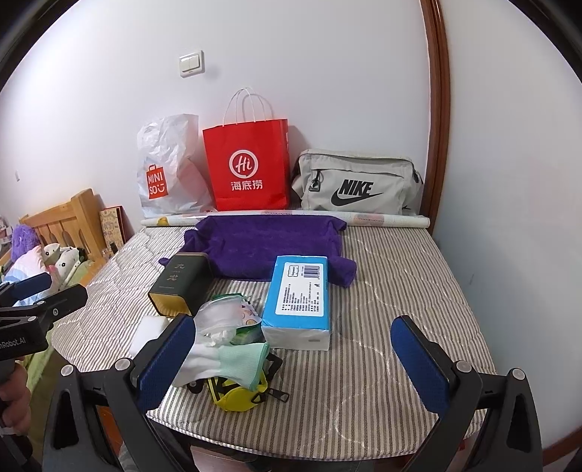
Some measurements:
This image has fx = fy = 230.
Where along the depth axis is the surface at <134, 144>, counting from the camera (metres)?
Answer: about 0.709 m
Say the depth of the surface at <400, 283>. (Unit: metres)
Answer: about 0.410 m
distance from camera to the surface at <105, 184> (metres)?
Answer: about 0.796 m
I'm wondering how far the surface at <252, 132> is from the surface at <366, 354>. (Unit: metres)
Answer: about 0.580 m
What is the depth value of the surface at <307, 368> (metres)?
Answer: about 0.278 m
